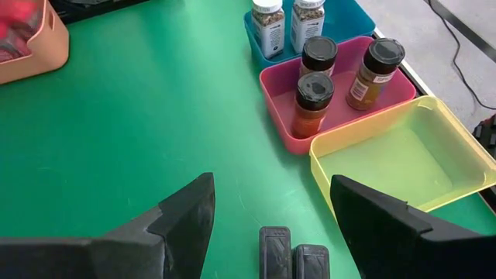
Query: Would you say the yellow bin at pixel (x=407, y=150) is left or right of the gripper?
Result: From the hand's current position, the yellow bin at pixel (x=407, y=150) is to the right.
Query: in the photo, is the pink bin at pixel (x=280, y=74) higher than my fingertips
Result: Yes.
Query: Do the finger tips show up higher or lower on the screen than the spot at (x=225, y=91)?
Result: In the picture, the finger tips appear lower than the spot at (x=225, y=91).
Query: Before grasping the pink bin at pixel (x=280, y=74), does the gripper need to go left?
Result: No
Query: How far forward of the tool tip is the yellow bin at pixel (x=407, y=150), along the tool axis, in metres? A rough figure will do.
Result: Depth-wise, along the approach, the yellow bin at pixel (x=407, y=150) lies in front of the fingers by 0.24 metres.
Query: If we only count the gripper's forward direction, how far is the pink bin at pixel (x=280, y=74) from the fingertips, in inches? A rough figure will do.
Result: To be level with the pink bin at pixel (x=280, y=74), the gripper must still advance 12 inches.
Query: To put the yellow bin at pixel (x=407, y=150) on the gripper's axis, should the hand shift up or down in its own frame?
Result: In the gripper's frame, pointing straight at the yellow bin at pixel (x=407, y=150) requires the gripper to move down.
